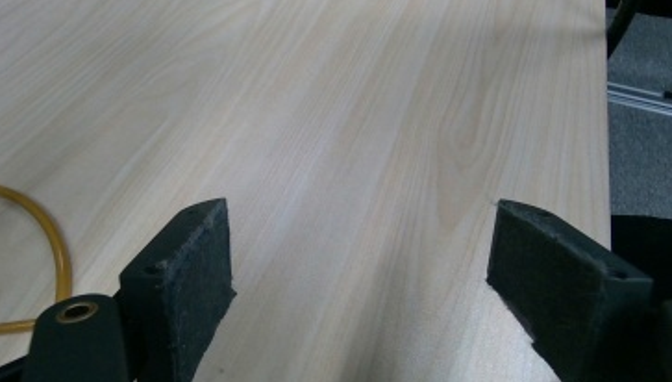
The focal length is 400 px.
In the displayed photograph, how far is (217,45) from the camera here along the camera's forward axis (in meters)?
0.264

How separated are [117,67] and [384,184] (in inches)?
7.24

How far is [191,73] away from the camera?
9.71 inches

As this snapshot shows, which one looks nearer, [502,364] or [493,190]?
[502,364]

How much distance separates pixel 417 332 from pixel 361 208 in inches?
2.41

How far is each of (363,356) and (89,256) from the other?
0.126m

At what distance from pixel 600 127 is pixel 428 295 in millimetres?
145

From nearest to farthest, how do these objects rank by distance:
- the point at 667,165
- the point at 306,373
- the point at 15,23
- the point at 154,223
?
the point at 306,373 < the point at 154,223 < the point at 15,23 < the point at 667,165

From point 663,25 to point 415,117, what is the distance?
1.652 metres

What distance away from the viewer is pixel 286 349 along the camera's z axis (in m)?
0.152

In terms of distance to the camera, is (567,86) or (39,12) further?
(39,12)

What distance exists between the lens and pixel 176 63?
0.252 m

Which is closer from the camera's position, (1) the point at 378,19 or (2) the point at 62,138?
(2) the point at 62,138

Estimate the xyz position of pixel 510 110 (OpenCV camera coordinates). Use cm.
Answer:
(9.8, -4.6, 23.1)

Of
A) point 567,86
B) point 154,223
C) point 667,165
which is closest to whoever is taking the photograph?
point 154,223

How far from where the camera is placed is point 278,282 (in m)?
0.168

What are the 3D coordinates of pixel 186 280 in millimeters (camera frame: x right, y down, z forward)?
(-28, 17, 75)

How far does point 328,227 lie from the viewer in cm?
18.4

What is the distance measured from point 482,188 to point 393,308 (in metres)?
0.077

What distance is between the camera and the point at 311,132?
219 millimetres

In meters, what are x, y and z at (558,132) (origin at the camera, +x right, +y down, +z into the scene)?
(0.120, -0.032, 0.221)

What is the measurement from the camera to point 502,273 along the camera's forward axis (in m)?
0.098

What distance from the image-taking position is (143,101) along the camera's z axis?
231 millimetres
